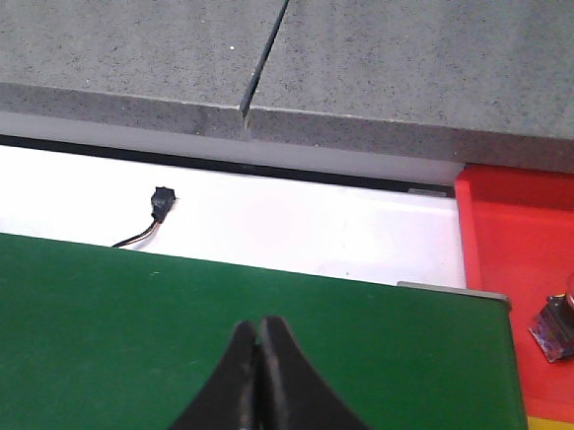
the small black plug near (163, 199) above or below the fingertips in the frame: above
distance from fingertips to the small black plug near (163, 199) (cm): 41
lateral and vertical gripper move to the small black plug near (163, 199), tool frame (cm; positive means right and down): [-10, 8]
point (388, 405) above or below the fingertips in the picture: below
